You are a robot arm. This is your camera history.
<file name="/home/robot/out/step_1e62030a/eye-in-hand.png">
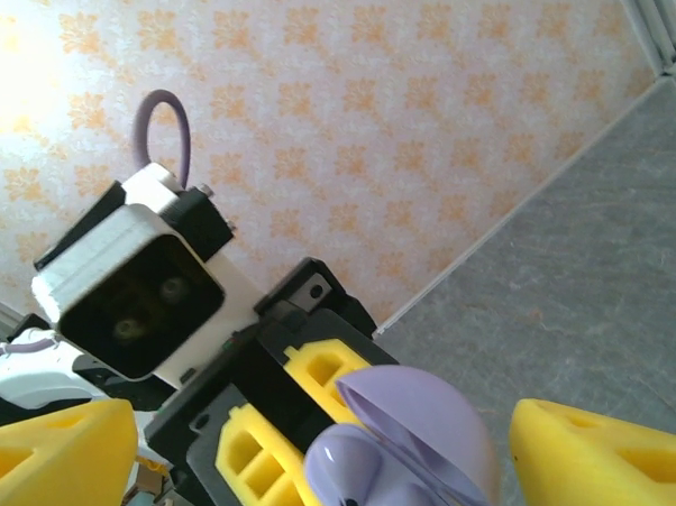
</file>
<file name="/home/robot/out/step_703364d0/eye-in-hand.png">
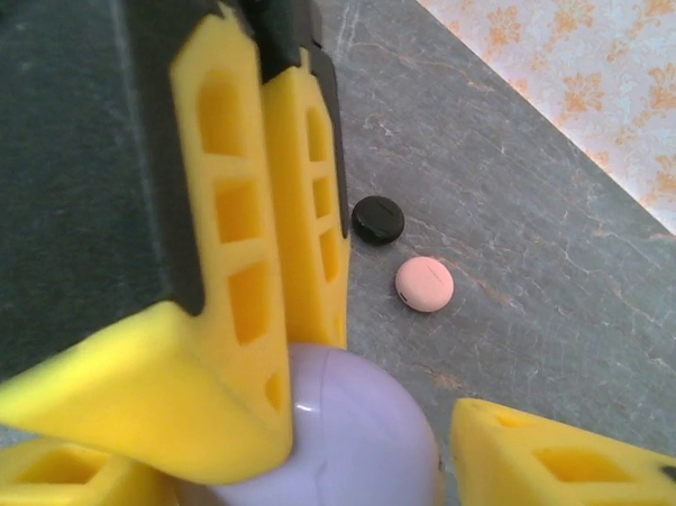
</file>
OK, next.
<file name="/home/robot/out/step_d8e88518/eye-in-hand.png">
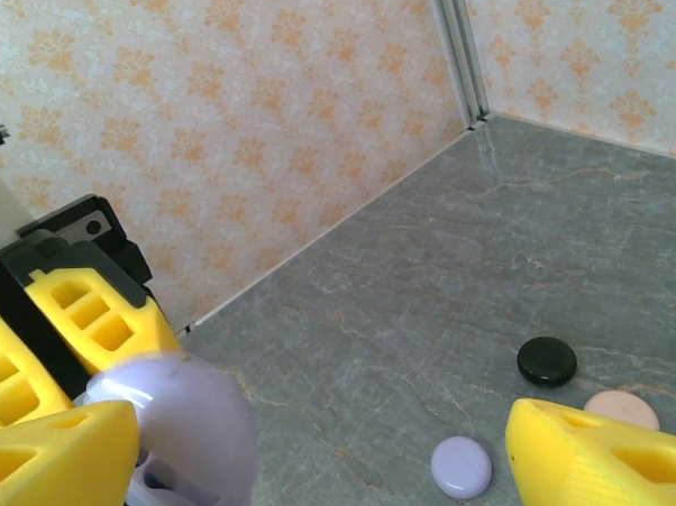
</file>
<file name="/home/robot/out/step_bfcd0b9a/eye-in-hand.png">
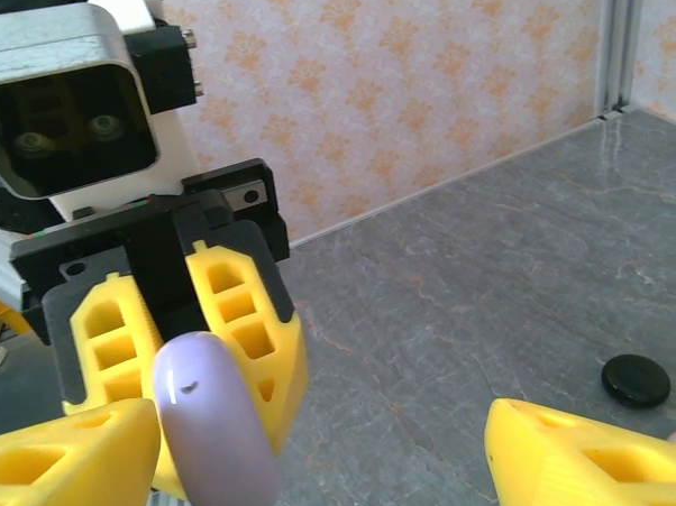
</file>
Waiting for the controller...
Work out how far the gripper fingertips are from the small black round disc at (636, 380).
Looks like 39.6 cm.

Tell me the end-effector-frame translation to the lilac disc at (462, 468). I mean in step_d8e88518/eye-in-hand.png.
Shift 11.6 cm right, 24.4 cm down and 17.8 cm forward.

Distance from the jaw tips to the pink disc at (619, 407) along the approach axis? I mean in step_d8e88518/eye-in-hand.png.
18.4 cm forward.

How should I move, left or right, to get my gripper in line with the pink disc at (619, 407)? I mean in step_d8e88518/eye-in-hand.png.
The answer is right.

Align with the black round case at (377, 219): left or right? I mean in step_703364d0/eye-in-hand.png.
Easy: right.

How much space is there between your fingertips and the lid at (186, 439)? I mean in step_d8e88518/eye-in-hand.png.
The lid at (186, 439) is 3.3 cm away.

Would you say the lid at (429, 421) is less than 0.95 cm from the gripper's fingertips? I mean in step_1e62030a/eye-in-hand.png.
No

